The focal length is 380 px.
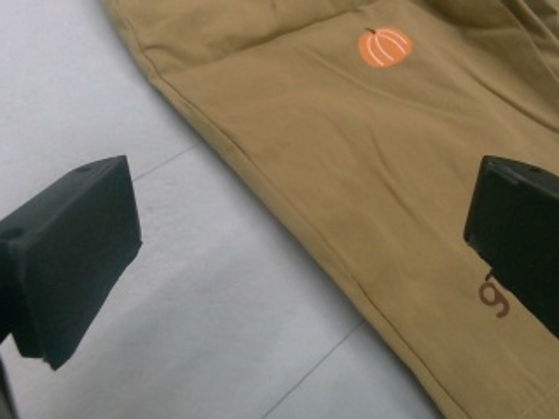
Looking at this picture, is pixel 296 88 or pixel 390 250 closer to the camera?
pixel 390 250

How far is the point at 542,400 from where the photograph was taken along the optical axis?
121 millimetres

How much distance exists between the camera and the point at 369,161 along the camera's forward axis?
0.16 metres

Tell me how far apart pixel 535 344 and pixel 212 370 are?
110 millimetres

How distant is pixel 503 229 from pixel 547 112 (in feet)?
0.48

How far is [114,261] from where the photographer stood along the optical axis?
0.08m

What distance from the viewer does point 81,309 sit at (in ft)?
0.23

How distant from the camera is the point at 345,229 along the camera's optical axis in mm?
142

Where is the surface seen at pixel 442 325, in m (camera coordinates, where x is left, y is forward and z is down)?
(-0.056, 0.129, 0.040)

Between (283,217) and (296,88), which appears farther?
(296,88)

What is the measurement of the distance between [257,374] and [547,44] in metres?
0.21

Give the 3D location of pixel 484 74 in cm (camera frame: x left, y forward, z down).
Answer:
(-10.7, 19.8, -7.1)

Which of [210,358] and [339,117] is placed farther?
[339,117]

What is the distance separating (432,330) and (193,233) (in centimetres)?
8.8

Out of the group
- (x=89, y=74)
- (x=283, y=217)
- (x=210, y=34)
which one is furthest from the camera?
(x=210, y=34)

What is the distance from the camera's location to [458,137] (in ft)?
0.57

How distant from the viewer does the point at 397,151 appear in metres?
0.17

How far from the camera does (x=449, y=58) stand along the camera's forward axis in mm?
202

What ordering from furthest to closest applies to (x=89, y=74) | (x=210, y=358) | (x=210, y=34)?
(x=210, y=34), (x=89, y=74), (x=210, y=358)

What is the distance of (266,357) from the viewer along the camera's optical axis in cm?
11.6

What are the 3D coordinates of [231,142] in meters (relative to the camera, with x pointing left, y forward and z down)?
(0.019, 0.152, -0.027)

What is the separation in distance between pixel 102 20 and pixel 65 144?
0.08 meters

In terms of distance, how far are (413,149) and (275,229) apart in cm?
7.5
